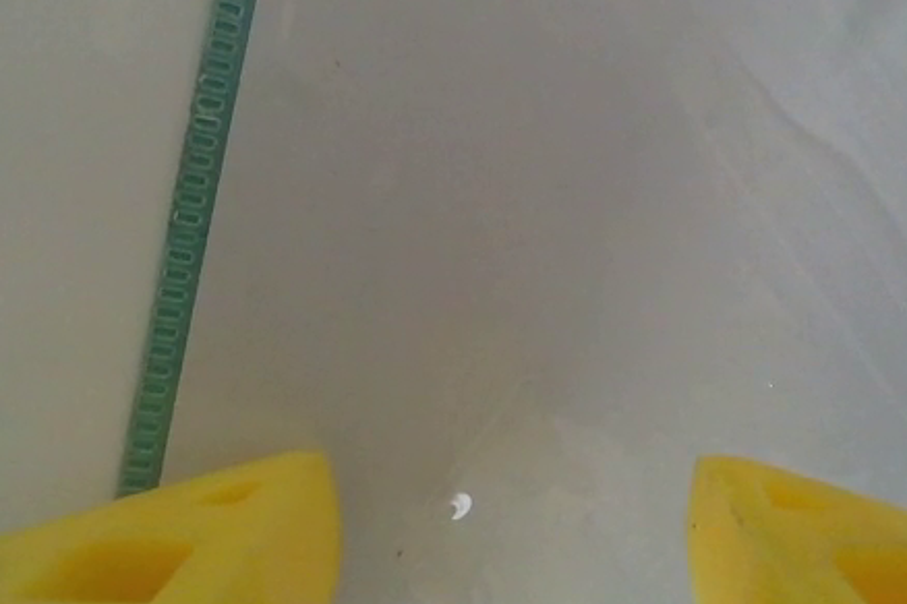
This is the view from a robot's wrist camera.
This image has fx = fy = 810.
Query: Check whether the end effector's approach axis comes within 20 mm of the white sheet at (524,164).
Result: no
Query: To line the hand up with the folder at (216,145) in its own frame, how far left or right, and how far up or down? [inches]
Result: 1.2 in to the left / 1.6 in up
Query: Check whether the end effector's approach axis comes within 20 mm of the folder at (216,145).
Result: no
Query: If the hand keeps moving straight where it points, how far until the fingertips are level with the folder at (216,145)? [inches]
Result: about 0.4 in
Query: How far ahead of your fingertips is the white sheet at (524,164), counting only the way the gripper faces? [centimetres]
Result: about 2.5 cm
